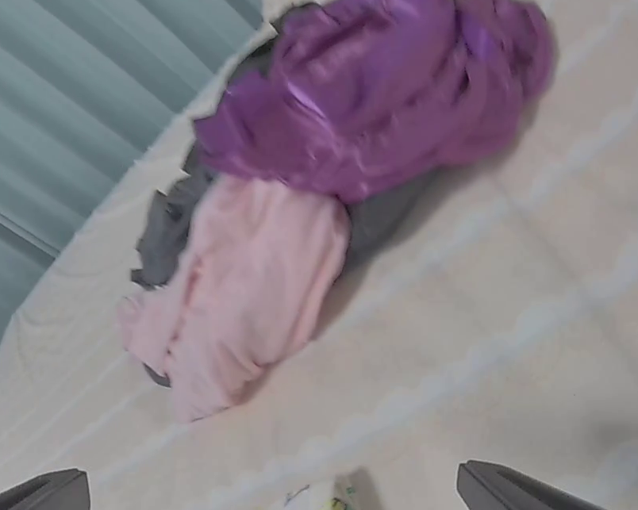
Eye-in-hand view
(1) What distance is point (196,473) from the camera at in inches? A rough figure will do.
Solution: 11
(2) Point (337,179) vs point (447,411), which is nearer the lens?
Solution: point (447,411)
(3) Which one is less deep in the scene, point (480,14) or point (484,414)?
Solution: point (484,414)
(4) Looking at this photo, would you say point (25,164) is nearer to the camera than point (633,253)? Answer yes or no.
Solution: no
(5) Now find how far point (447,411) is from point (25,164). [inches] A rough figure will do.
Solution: 67
